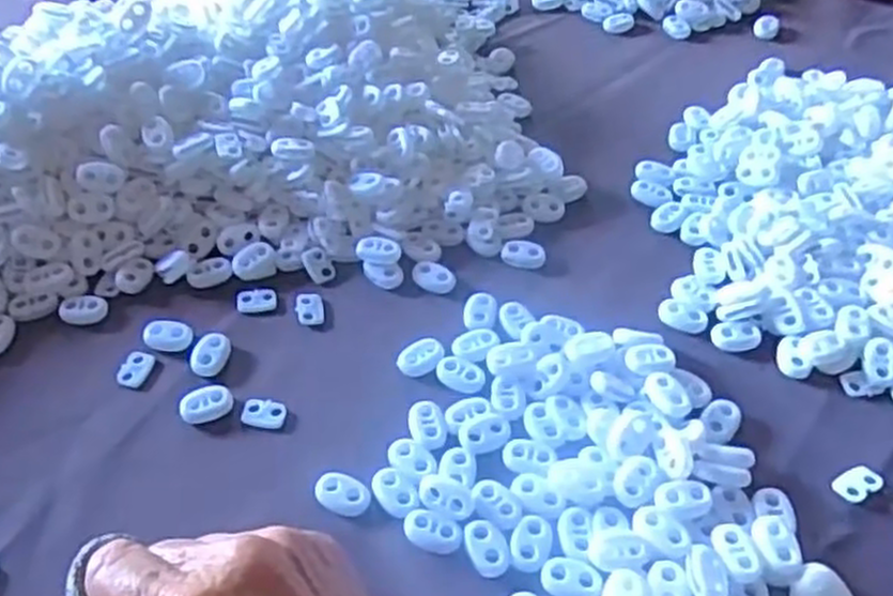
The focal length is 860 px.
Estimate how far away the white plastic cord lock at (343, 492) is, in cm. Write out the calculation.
Endpoints: (314, 494), (371, 494)
Actual size ≈ 2.3 cm
Size in pixels = 371 - 314 = 57 px
Depth = focal length * actual size / size in pixels = 860 * 2.3 / 57 = 34.7 cm
